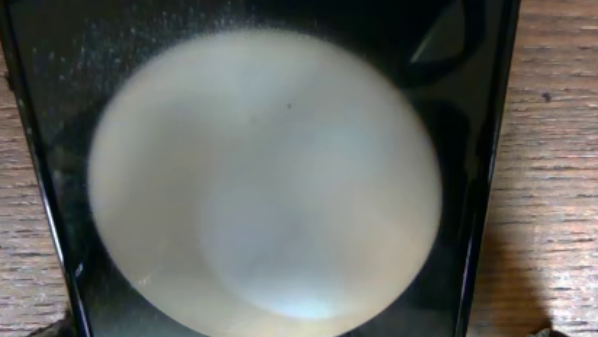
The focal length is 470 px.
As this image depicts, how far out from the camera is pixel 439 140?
76mm

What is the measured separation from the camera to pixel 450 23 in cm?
7.0

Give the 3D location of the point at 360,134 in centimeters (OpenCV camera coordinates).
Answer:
(1.0, -0.5, 7.3)

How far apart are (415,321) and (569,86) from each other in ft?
0.16

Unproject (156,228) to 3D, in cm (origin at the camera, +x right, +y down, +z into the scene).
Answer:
(-2.4, 1.0, 7.9)

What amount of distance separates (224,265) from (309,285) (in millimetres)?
15

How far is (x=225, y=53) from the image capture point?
71 millimetres

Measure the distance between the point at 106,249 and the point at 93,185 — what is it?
0.01 meters

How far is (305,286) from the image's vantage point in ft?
0.26

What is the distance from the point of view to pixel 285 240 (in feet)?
0.26

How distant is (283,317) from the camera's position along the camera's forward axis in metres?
0.08

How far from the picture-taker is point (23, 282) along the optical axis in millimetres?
93

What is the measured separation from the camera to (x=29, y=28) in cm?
7.2

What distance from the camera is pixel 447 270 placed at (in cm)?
8.5

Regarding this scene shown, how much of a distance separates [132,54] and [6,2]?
0.066 ft

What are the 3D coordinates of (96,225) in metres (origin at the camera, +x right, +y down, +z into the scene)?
(-0.035, 0.010, 0.082)

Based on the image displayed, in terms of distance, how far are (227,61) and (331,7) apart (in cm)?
1.7

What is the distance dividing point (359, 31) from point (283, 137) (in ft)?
0.06
